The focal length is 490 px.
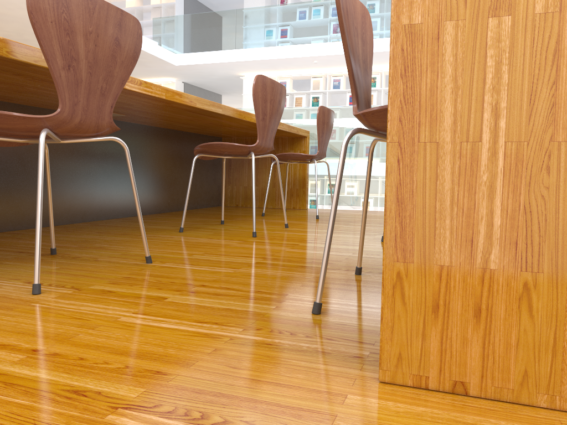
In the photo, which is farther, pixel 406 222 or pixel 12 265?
pixel 12 265

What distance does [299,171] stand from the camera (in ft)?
12.4

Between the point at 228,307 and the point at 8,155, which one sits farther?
the point at 8,155

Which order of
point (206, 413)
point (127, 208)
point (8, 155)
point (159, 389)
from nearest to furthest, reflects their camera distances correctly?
point (206, 413)
point (159, 389)
point (8, 155)
point (127, 208)

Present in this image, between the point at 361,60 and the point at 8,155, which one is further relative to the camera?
the point at 8,155

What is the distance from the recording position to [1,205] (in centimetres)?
210

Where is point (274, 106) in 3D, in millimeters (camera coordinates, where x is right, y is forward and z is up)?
(-39, 2253, 486)

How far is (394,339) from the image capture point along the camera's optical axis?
0.63 m

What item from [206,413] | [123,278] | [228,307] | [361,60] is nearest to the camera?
[206,413]

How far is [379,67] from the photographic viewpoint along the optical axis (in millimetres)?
9398

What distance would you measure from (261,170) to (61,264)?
101 inches

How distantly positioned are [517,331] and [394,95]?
32 cm

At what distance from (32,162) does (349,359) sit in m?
2.01

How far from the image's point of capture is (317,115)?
9.74 ft

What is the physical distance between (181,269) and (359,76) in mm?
704

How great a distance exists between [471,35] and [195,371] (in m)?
0.55

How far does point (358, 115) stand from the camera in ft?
3.14

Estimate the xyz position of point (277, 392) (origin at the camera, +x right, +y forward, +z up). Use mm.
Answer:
(-7, 606, -223)

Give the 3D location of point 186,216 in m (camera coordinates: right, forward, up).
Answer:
(-0.59, 3.01, -0.03)

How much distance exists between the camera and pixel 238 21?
9128mm

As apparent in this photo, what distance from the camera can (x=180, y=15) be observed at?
954 cm

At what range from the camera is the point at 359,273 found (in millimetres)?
1330

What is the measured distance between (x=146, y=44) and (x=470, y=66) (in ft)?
29.6
